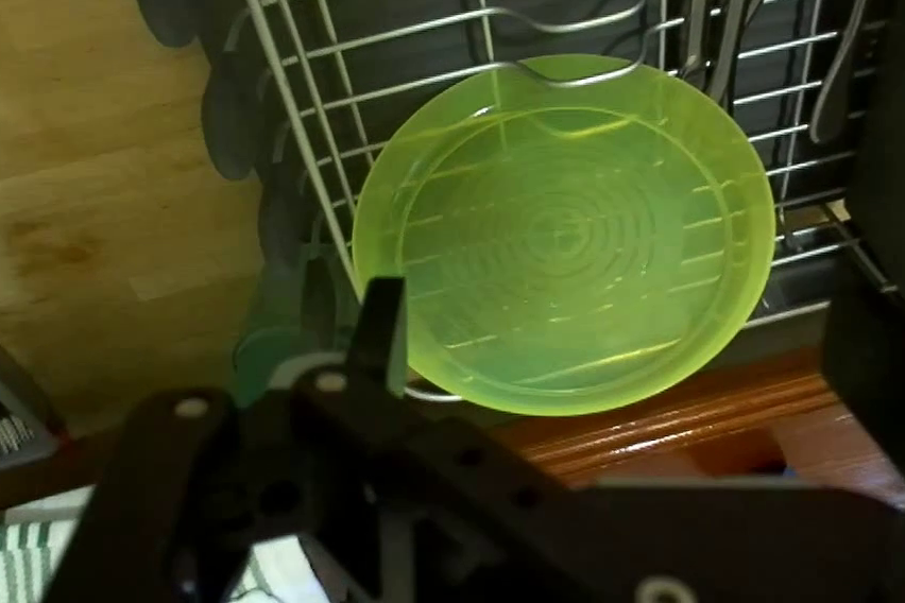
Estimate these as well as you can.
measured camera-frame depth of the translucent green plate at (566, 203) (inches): 14.6
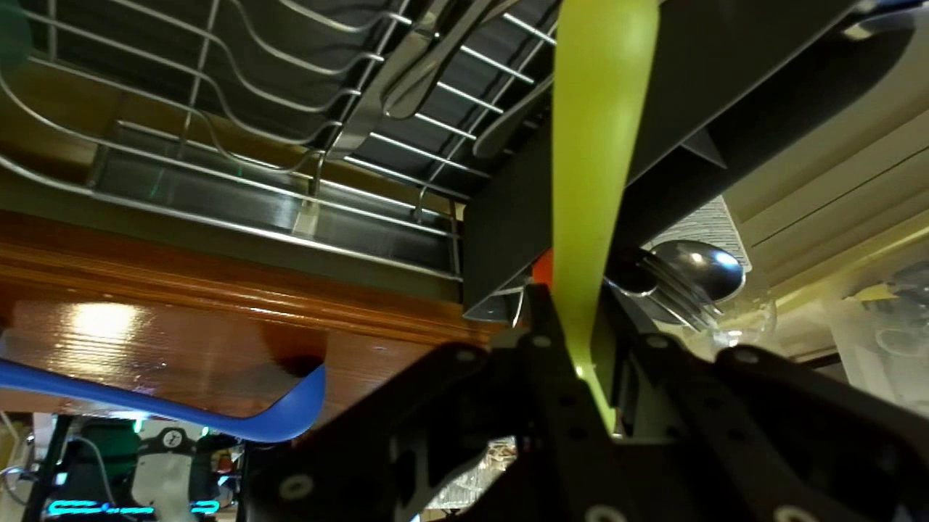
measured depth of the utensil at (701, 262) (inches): 12.3
